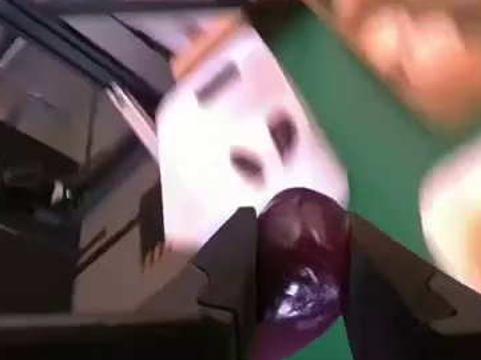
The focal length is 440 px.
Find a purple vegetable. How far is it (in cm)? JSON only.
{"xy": [302, 259], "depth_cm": 8.9}
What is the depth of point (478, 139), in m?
0.30
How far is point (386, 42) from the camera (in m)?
0.35
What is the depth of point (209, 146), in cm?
39.9
